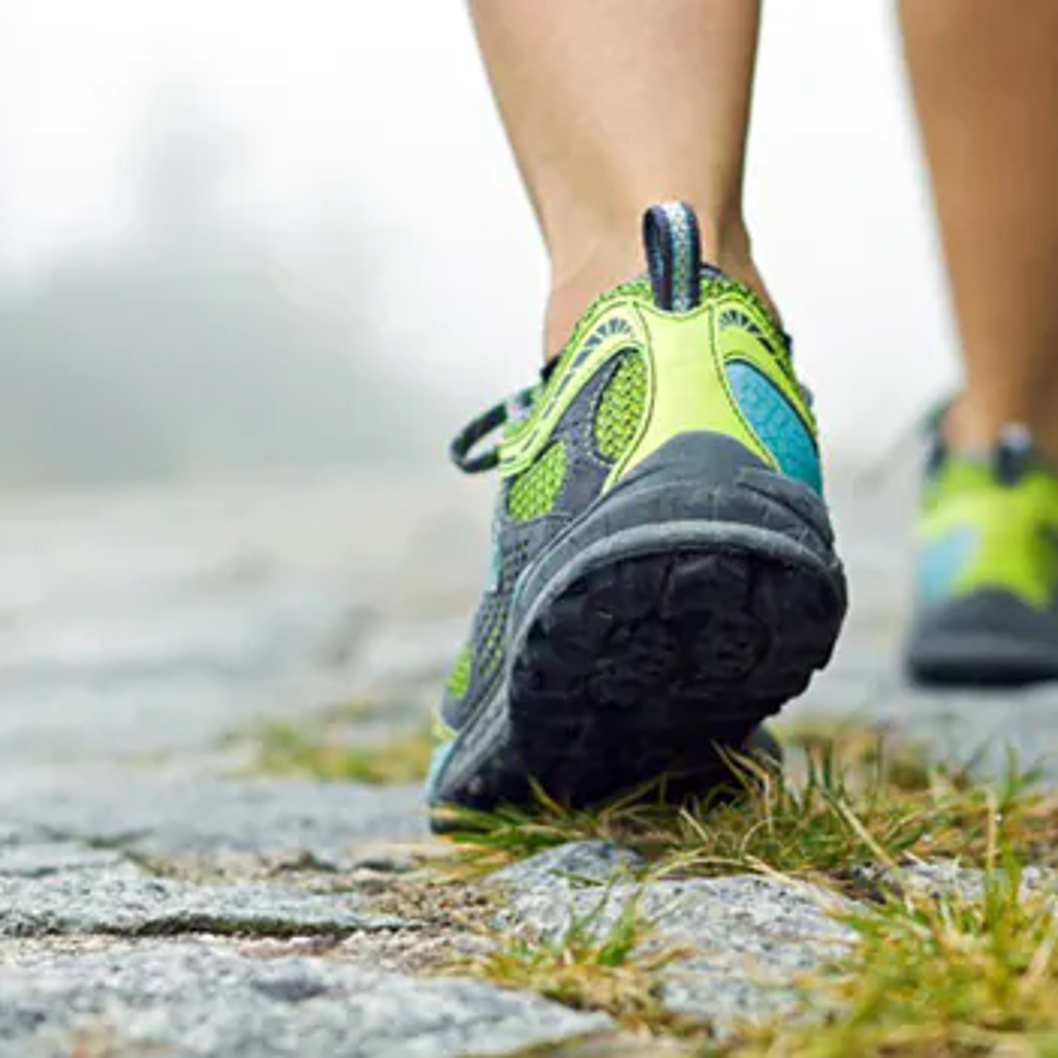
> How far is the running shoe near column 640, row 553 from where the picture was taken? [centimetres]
Its depth is about 85.3 cm.
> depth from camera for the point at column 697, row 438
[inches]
Depth: 34.8 in.
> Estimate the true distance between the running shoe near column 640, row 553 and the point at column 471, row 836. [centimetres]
Around 14.1 cm.
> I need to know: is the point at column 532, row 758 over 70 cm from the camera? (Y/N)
Y
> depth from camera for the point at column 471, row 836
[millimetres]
Looks like 946 mm.
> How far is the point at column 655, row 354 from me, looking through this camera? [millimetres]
I'd estimate 902 mm.
